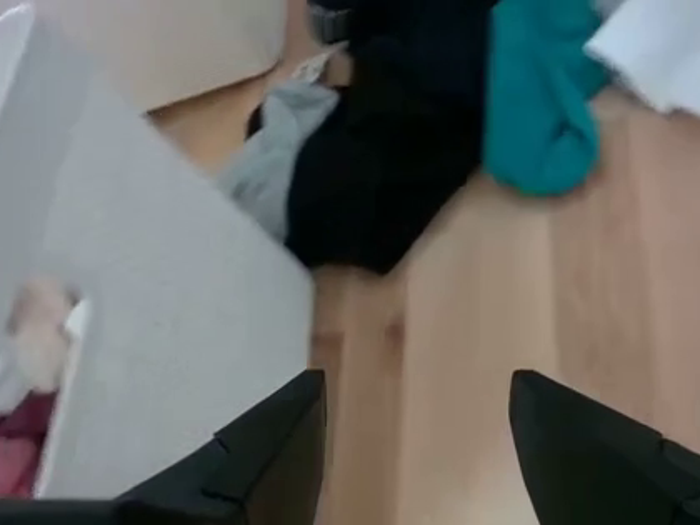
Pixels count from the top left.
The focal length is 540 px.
Q1. How much up-down offset separates the navy garment at (387, 159) from the TCP's approach line in the tool frame? Answer in a sentence.
A1. In the gripper's frame, the navy garment at (387, 159) sits relative to its pointing line, up or down, at 25 millimetres up.

Q2. How far is it, along the gripper's heading, from the fingertips to the navy garment at (387, 159)? Answer in a sentence.
A2. Looking down the gripper's axis, the fingertips are behind the navy garment at (387, 159) by 259 millimetres.

